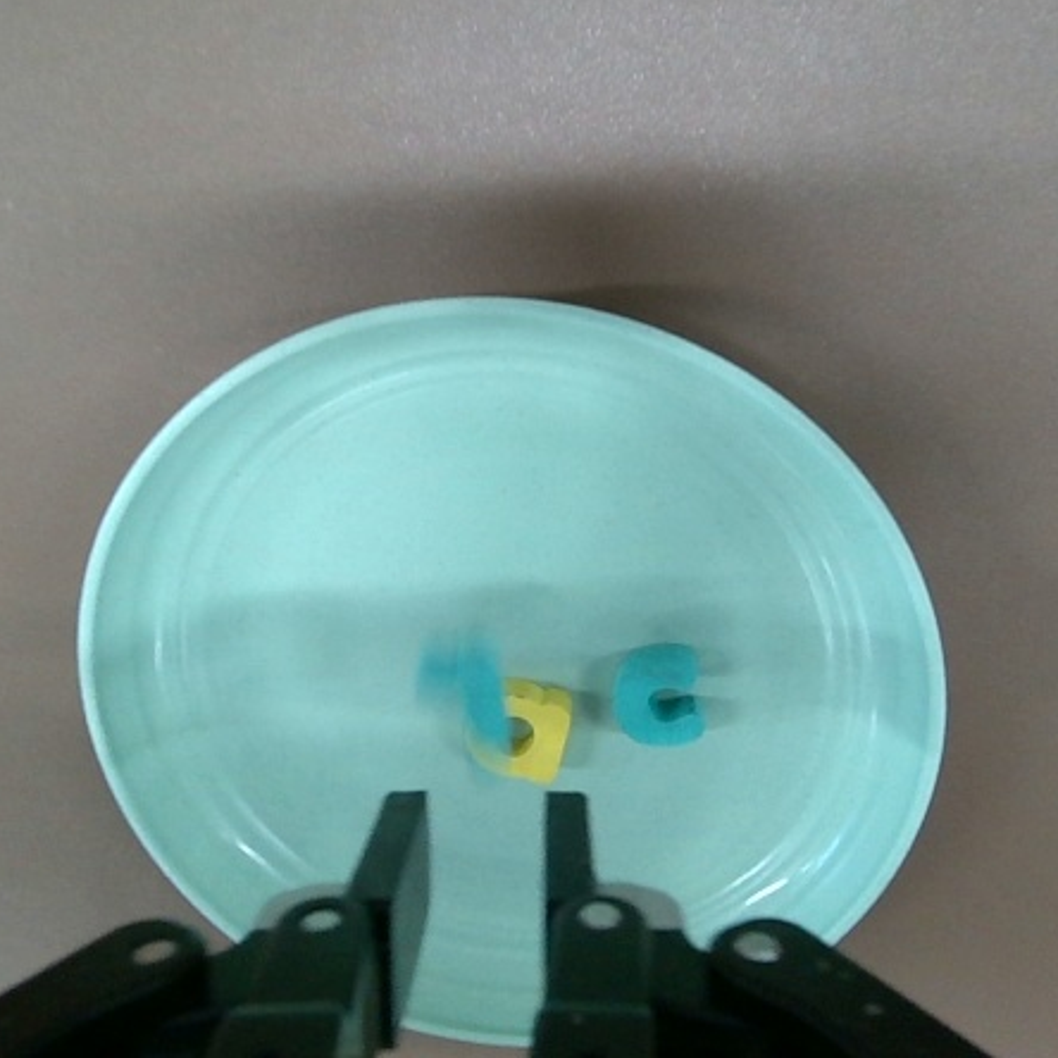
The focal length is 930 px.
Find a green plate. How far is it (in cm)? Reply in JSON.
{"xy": [551, 480], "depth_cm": 20.9}
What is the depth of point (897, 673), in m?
0.20
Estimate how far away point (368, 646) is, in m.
0.23
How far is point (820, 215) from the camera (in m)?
0.19
